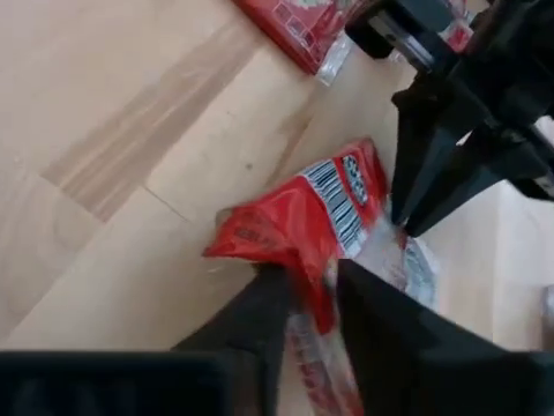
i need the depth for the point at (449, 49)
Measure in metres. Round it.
0.19 m

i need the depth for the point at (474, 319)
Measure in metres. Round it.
0.25 m

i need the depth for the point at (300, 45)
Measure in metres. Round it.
0.22 m

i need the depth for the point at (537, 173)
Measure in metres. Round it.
0.21 m

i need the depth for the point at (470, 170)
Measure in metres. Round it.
0.20 m

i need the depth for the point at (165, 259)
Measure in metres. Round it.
0.14 m

